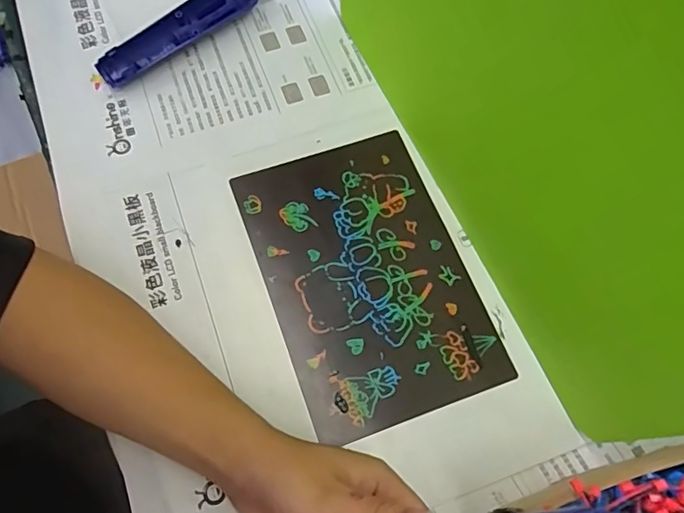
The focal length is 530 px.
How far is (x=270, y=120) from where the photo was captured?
17.14 inches

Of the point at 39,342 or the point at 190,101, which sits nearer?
the point at 39,342

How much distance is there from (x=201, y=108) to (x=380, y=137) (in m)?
0.150

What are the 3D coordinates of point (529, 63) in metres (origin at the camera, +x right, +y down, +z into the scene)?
(0.185, -0.191, 0.534)

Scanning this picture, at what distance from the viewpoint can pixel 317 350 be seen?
0.377 metres

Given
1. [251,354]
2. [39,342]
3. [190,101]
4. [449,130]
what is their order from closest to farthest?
[39,342]
[251,354]
[190,101]
[449,130]

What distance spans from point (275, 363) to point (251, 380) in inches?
0.81

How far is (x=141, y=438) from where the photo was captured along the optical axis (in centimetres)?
31.5

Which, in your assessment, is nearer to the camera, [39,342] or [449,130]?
[39,342]

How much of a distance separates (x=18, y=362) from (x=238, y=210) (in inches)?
7.09

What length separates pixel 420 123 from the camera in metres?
0.575

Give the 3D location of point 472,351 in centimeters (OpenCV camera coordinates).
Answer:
(9.1, 6.7, 38.7)

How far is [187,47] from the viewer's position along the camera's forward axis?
1.444 ft

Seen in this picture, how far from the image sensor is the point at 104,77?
0.424 meters

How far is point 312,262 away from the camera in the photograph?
39.9cm

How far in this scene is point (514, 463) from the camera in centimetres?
36.4

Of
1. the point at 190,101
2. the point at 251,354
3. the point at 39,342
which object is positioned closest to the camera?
the point at 39,342

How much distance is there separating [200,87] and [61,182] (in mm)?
136

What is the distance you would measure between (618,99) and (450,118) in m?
0.177

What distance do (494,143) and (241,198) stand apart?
0.325 metres

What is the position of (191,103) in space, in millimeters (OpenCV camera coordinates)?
(-126, -128, 434)

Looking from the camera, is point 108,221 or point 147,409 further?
point 108,221

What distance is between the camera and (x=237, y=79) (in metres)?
0.441
